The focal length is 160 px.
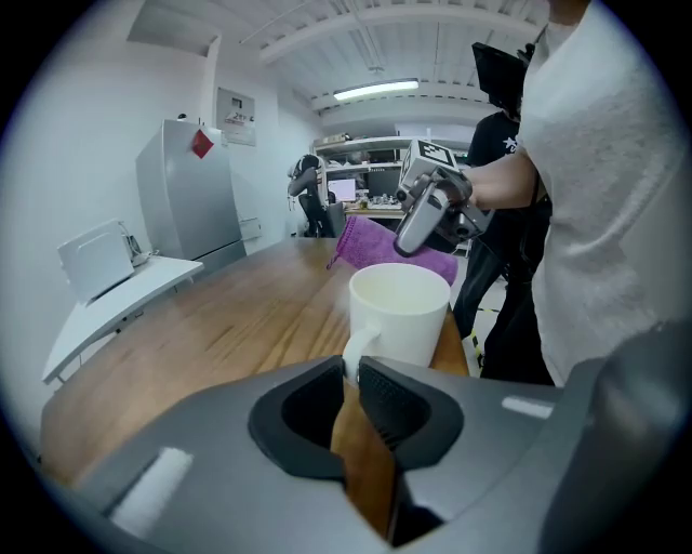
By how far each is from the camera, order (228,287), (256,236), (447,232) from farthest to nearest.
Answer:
(256,236) → (228,287) → (447,232)

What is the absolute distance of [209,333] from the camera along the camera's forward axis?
0.20 meters

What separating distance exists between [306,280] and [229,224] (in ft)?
3.83

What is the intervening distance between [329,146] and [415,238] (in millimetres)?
3313

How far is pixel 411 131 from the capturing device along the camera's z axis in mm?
2626

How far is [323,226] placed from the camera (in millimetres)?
1397

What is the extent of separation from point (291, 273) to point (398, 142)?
3.13 meters

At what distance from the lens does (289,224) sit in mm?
2348

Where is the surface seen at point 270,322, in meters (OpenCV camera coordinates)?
(-0.120, 0.072, 0.231)

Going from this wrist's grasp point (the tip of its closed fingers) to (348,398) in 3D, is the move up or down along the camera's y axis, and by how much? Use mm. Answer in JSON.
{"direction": "down", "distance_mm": 63}

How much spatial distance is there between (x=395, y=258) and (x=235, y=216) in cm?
142.0

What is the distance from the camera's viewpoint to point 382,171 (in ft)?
7.09

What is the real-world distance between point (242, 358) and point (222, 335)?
0.07 m

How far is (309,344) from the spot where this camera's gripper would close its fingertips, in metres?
0.11

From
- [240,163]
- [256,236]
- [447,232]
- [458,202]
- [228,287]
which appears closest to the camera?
[458,202]

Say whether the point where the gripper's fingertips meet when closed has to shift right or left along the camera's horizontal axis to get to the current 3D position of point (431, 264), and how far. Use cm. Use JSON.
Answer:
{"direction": "right", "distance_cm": 8.5}

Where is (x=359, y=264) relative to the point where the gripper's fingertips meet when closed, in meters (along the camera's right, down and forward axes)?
(0.004, -0.066, 0.069)

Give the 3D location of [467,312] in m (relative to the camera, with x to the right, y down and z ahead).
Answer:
(0.706, 0.214, 0.827)

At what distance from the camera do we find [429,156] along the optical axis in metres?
0.18

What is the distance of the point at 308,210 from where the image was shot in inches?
80.90

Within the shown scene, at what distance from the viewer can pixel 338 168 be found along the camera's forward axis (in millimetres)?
2659

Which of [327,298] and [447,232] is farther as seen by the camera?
[327,298]

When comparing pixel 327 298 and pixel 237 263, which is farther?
pixel 237 263

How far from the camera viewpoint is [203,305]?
0.884 ft

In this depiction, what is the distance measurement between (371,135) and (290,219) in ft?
8.96

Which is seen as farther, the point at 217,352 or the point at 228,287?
the point at 228,287

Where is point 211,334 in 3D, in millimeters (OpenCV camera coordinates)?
(-215, 92, 202)
